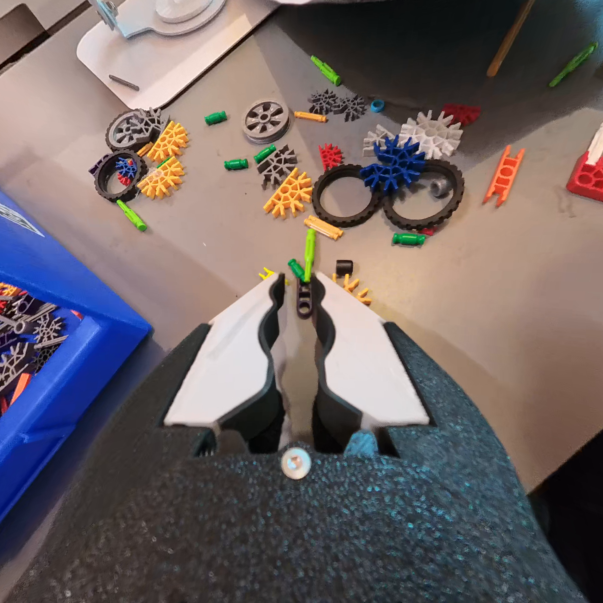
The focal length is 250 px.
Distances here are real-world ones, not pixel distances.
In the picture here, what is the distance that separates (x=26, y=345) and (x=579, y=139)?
0.381 metres

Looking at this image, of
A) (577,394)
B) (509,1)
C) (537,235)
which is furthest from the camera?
(509,1)

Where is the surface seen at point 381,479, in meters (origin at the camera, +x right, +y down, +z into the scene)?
(0.016, 0.034, 0.049)

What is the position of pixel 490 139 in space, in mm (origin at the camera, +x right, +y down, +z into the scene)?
(122, -104, 163)

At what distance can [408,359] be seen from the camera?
8.0cm

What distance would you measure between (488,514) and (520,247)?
148mm

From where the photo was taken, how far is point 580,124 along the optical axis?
0.508 feet

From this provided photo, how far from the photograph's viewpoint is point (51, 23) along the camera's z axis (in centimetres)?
30.0

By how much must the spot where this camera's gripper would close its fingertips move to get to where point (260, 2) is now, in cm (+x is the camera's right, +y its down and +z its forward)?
(-3.8, -26.3, 8.3)

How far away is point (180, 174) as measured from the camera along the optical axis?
201 millimetres

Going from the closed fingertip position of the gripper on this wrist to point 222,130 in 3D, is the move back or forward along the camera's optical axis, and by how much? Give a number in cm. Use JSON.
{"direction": "forward", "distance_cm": 5.6}

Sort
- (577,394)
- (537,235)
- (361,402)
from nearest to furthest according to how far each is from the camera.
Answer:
(361,402) < (577,394) < (537,235)

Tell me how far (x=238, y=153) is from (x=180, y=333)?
144mm

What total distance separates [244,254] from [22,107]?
32.0 centimetres

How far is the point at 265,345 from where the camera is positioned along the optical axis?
0.090 m

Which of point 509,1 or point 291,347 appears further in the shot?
point 509,1

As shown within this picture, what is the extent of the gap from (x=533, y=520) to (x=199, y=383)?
0.256ft

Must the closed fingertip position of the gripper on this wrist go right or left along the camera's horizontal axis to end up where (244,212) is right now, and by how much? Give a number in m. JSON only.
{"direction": "left", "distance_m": 0.042}

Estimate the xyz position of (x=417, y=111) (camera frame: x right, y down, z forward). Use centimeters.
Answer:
(8.2, -13.4, 17.8)

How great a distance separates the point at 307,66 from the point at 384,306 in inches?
8.28

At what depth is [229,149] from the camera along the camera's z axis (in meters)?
0.201

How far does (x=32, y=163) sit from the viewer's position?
0.785ft

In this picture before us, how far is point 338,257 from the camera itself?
0.162m

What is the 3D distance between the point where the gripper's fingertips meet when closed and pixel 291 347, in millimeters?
44

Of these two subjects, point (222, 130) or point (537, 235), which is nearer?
point (537, 235)

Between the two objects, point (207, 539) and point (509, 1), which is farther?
point (509, 1)

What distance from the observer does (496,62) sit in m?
0.170
